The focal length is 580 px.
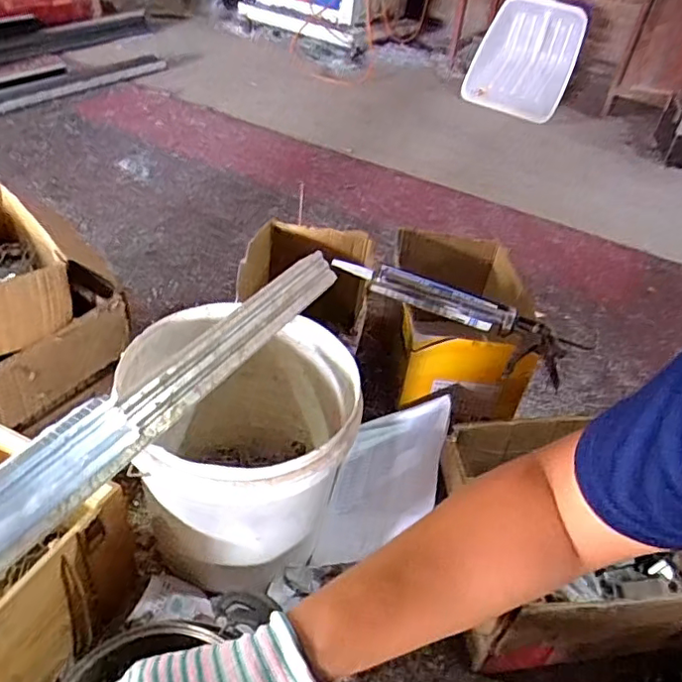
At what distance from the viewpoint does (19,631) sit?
62.1 centimetres

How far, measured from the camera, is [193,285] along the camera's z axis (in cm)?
142.4

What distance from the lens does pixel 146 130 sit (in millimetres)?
2309

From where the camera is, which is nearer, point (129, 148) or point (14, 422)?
point (14, 422)

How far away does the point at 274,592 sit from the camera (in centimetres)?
83.2

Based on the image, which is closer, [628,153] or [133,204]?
[133,204]

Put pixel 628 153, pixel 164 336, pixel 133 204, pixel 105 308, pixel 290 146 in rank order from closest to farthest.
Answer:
pixel 164 336 < pixel 105 308 < pixel 133 204 < pixel 290 146 < pixel 628 153

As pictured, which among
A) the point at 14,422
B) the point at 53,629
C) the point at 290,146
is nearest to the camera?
the point at 53,629

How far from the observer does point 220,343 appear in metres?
0.704

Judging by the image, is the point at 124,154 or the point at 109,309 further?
the point at 124,154

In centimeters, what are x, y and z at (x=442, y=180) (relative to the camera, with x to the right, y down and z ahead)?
(36.4, -57.3, 209.2)

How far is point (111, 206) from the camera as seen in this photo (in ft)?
5.575

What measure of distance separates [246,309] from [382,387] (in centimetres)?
50.5

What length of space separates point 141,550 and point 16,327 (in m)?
0.378

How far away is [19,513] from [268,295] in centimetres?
40.1

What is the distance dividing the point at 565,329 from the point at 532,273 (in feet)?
0.758

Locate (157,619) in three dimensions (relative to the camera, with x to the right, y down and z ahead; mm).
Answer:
(-227, 343, 722)

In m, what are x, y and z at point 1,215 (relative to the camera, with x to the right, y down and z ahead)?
(-0.582, -0.215, 1.001)

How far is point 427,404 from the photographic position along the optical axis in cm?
100.4

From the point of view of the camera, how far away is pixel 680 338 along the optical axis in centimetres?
147.7

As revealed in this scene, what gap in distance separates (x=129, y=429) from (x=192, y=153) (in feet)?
5.668

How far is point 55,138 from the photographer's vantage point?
205.0 cm

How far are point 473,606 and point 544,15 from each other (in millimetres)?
2673
